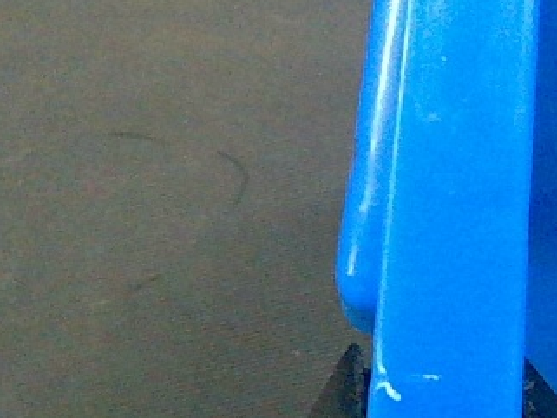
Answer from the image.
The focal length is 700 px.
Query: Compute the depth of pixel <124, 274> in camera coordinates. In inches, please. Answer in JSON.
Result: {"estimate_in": 14.9}
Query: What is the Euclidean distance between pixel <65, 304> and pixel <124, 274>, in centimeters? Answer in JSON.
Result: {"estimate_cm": 3.2}
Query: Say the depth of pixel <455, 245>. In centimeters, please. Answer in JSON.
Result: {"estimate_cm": 7.1}
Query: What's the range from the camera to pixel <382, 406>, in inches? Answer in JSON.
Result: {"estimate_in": 2.7}
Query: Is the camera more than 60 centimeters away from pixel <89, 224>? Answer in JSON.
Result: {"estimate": false}
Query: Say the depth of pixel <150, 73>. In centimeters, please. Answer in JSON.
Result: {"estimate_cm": 46.6}
